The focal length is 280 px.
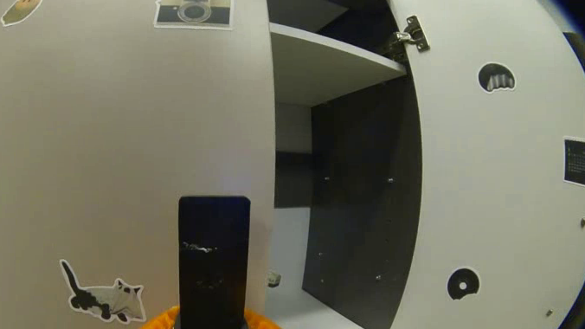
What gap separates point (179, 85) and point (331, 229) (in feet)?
1.387

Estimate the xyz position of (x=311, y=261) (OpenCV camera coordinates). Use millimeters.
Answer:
(48, 224, 544)

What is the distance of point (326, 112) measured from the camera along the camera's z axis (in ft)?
1.701

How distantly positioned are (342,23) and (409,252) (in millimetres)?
433

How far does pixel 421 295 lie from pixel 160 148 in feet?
1.131

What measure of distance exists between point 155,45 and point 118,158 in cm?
8.3

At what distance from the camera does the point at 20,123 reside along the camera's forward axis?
3.91 inches

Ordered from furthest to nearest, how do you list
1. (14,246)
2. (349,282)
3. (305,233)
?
(305,233) → (349,282) → (14,246)

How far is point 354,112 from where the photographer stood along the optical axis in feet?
1.479

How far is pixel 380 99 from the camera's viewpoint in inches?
15.54

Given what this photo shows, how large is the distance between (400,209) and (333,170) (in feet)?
0.565

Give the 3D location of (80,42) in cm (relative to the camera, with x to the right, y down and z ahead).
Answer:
(-12.1, -9.2, 11.8)

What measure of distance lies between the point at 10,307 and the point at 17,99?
0.515 feet

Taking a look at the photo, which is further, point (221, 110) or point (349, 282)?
point (349, 282)

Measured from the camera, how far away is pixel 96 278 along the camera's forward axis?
0.115m

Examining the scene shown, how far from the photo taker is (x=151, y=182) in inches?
5.30

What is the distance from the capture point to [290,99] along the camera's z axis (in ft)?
1.650

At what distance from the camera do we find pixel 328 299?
0.474m

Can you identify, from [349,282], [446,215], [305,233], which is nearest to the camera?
[446,215]

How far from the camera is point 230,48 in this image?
0.526 ft

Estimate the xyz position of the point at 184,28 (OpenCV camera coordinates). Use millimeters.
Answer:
(-61, -102, 149)

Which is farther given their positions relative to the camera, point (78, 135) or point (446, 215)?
point (446, 215)
